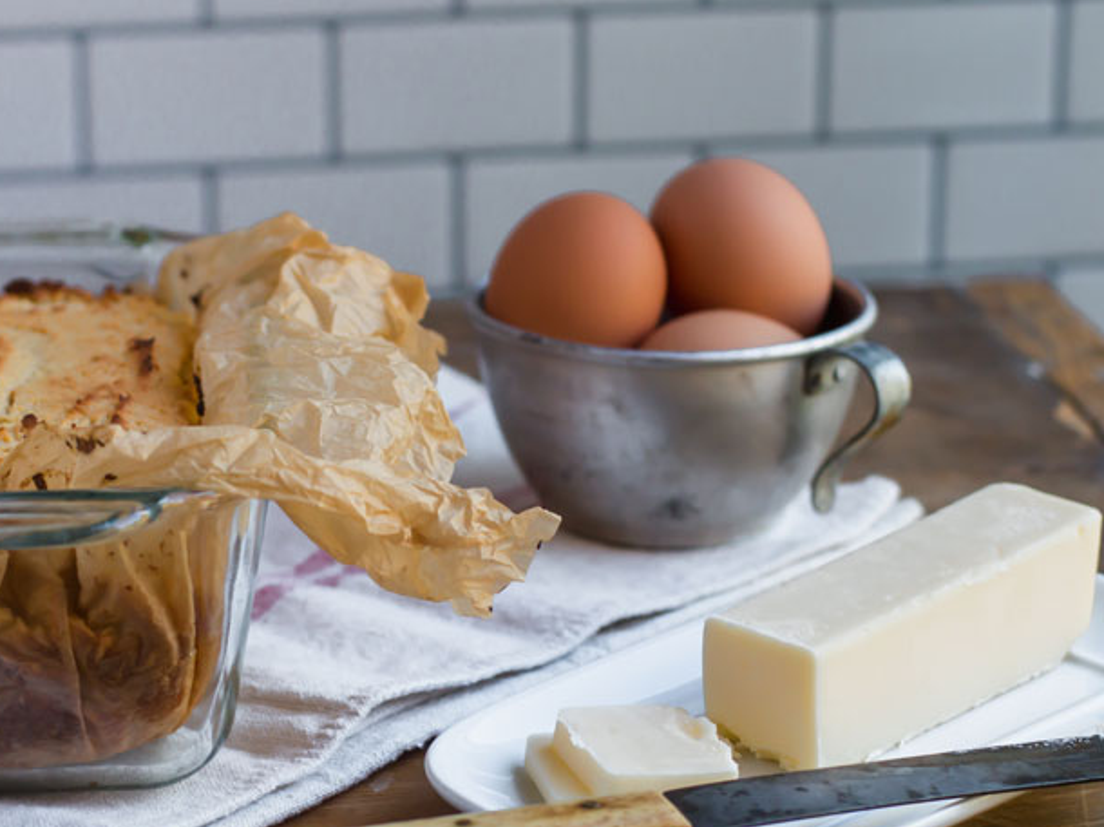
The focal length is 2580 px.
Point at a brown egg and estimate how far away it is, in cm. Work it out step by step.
Position in the image: (580, 272)
Edges: (489, 275), (663, 270)
Size in pixels = sqrt((663 - 489)^2 + (275 - 270)^2) = 174 px
Actual size ≈ 4.8 cm
Distance from the camera = focal length * actual size / size in pixels = 2580 * 4.8 / 174 = 71.2 cm
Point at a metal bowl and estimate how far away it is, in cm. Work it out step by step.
Position in the image: (685, 424)
Edges: (507, 435), (905, 406)
Size in pixels = sqrt((905 - 507)^2 + (435 - 406)^2) = 399 px
Actual size ≈ 10.9 cm
Distance from the camera = focal length * actual size / size in pixels = 2580 * 10.9 / 399 = 70.5 cm
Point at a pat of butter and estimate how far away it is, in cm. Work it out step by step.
Position in the image: (904, 628)
Edges: (712, 715), (1099, 538)
Size in pixels = sqrt((1099 - 712)^2 + (715 - 538)^2) = 426 px
Actual size ≈ 9.9 cm
Distance from the camera = focal length * actual size / size in pixels = 2580 * 9.9 / 426 = 60.0 cm
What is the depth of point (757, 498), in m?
0.714
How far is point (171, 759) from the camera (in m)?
0.592
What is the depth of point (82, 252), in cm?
79.1
